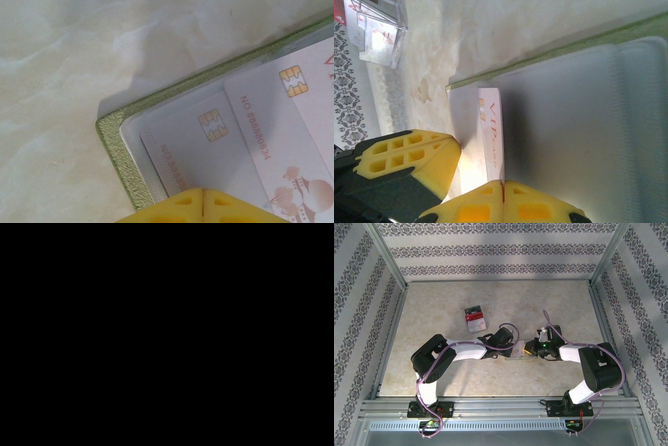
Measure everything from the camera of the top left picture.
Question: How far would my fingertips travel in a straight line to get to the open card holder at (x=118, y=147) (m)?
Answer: 0.038 metres.

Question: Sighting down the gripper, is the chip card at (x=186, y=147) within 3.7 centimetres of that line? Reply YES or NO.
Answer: YES.

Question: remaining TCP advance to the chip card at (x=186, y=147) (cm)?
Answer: 1.2 centimetres.

